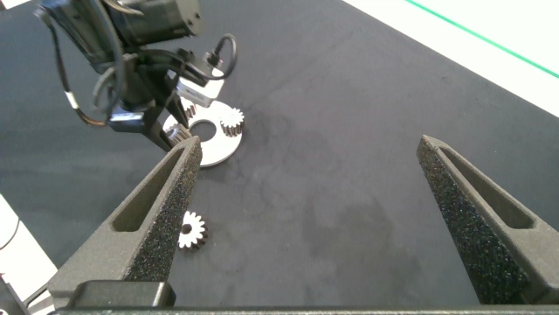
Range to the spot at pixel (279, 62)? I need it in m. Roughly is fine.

0.61

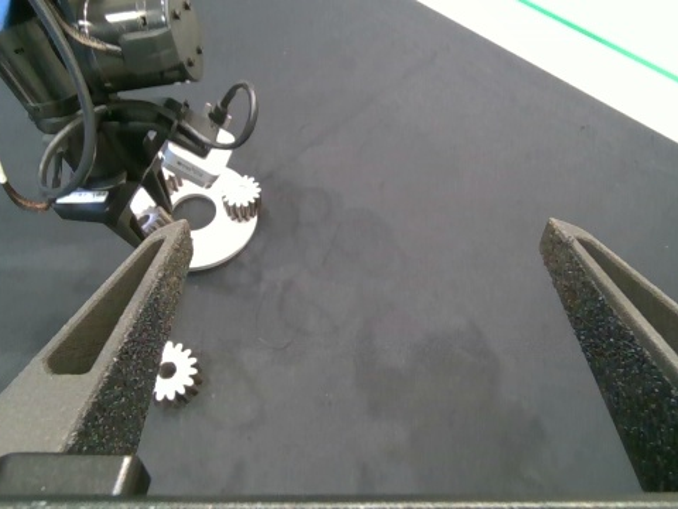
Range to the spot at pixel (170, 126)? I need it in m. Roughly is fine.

0.32

